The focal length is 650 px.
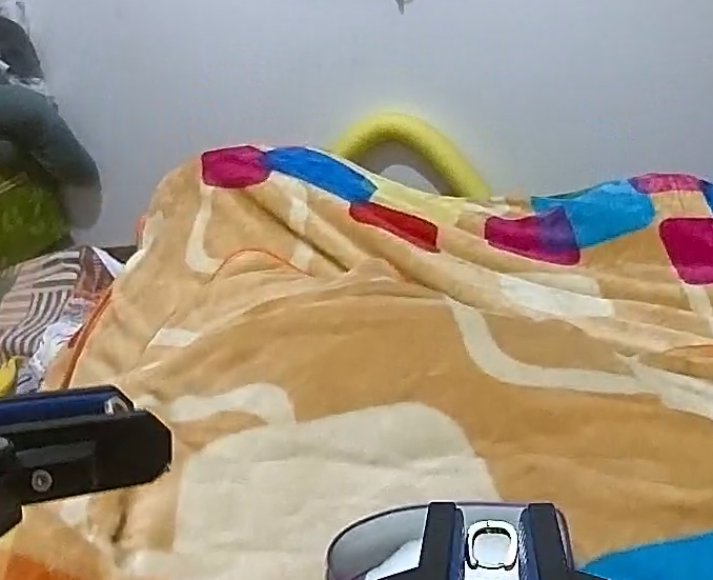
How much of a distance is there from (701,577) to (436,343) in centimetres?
22.1

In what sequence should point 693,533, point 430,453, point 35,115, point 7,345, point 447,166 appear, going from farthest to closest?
point 35,115
point 447,166
point 7,345
point 430,453
point 693,533

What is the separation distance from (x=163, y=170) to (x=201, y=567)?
1.589 meters

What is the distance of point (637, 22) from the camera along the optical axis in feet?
4.017

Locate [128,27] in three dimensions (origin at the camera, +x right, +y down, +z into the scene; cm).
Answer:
(-63.2, -70.5, 157.9)

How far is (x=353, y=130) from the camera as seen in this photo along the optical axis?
1.516 m

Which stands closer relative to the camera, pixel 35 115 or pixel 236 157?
pixel 236 157

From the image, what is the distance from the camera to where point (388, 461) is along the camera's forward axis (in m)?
0.345

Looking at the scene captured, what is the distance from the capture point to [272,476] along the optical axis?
347 mm

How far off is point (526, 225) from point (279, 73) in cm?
95.1

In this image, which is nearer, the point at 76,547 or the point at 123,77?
the point at 76,547

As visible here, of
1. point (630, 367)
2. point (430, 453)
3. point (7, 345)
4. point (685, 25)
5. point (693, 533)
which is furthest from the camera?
point (685, 25)

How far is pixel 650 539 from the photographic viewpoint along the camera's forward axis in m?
0.255

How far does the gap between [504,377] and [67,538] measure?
0.260 metres

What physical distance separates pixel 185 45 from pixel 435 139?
698 millimetres

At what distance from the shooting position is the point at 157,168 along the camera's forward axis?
1740 mm

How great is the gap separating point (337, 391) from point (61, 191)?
1.768 metres

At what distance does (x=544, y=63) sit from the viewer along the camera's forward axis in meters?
1.334

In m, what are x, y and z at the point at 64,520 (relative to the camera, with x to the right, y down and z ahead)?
(-0.152, 0.109, 0.290)

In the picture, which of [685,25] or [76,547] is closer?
[76,547]

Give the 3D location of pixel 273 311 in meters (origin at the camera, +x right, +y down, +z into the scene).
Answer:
(-0.060, 0.014, 0.469)

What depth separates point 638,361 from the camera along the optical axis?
1.488 feet

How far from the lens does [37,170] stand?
67.77 inches
